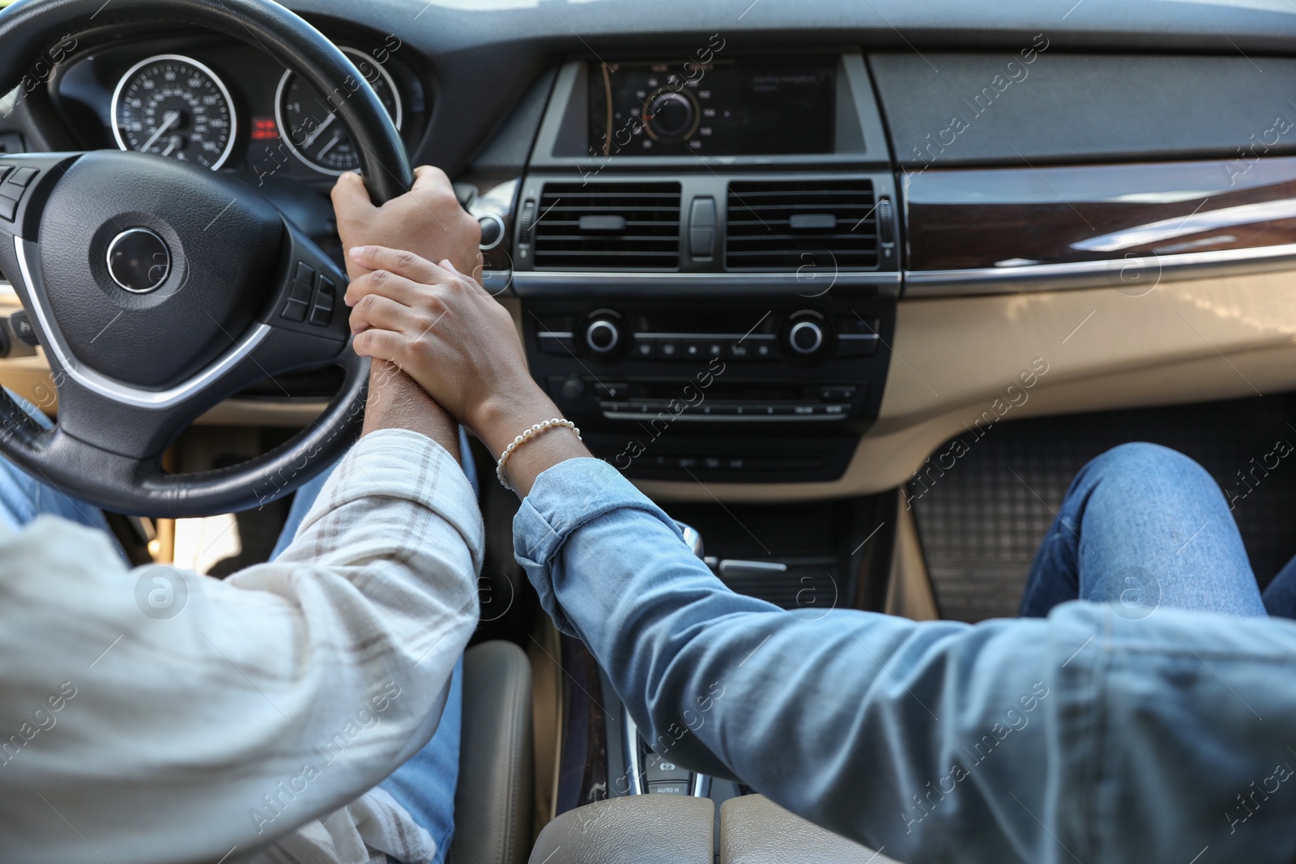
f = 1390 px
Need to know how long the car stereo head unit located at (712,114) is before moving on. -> 0.30 m
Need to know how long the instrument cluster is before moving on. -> 0.33 m
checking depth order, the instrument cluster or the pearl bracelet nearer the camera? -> The pearl bracelet
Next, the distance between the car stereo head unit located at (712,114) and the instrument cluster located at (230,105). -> 0.43 m
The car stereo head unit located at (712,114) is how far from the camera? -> 1.26 m
